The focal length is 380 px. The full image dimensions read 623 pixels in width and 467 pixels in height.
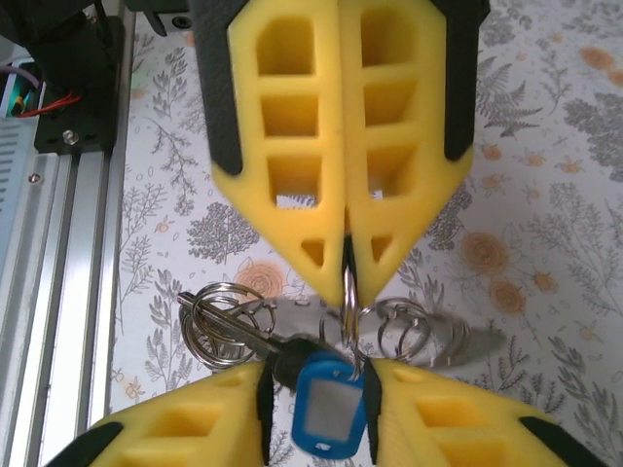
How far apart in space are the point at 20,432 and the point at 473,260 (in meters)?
0.362

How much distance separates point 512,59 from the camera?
0.450 meters

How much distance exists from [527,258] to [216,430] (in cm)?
33.4

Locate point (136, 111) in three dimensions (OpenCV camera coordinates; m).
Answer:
(-0.185, -0.127, 0.392)

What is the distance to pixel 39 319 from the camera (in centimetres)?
29.1

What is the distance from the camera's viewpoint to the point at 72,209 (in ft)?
1.107

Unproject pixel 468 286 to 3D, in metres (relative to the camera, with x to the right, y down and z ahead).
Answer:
(0.128, 0.044, 0.315)

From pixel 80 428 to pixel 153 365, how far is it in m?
0.060

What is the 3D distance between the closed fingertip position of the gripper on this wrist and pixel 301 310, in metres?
0.208

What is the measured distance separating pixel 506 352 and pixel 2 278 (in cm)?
40.5

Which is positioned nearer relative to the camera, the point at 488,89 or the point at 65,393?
the point at 65,393

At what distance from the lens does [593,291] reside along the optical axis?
0.317 m

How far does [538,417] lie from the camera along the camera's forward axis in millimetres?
64

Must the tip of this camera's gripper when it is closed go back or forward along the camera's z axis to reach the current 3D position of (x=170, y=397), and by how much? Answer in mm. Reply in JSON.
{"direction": "back", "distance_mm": 21}

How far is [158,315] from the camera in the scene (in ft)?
0.968

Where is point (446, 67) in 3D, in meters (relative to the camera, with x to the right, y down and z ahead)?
(0.024, -0.030, 0.069)

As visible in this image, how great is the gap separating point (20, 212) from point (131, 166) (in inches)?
3.98

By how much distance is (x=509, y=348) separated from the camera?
0.293 meters

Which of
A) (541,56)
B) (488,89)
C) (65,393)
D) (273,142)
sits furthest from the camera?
(541,56)

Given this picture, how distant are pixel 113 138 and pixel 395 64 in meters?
0.373

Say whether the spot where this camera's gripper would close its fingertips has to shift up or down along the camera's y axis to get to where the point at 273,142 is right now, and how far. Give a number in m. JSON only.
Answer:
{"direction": "up", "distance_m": 0.052}

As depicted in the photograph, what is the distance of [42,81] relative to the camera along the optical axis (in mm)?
409

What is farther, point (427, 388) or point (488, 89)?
point (488, 89)

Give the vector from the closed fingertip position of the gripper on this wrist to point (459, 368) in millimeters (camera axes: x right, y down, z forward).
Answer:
(109, 66, 192)

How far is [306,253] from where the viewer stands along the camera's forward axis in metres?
0.077

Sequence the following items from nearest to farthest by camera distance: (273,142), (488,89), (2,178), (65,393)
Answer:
(273,142)
(65,393)
(2,178)
(488,89)

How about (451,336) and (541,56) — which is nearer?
(451,336)
